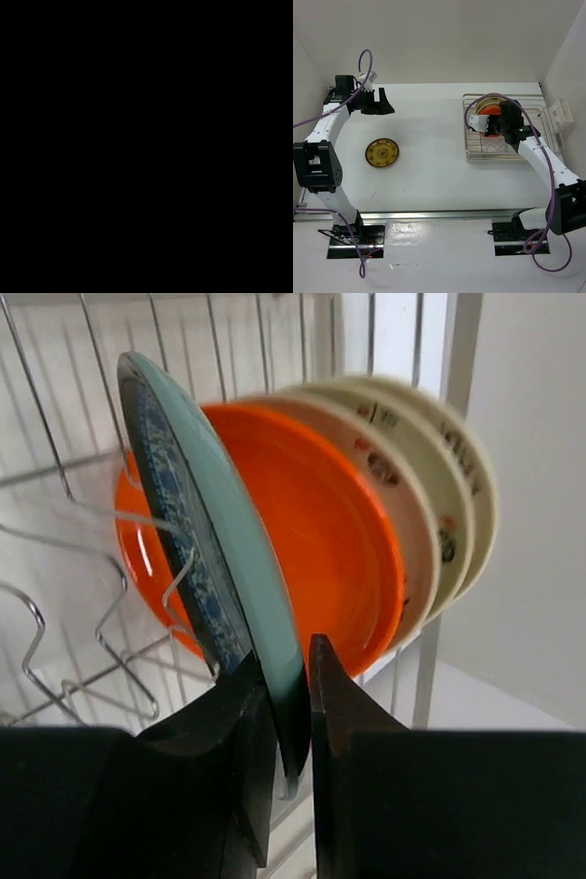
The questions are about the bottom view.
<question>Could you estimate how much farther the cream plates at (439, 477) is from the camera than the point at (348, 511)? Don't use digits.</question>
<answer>three centimetres</answer>
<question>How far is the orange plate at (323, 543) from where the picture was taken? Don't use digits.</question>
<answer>twenty-one centimetres</answer>
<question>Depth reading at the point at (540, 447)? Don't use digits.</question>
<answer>forty-four centimetres</answer>
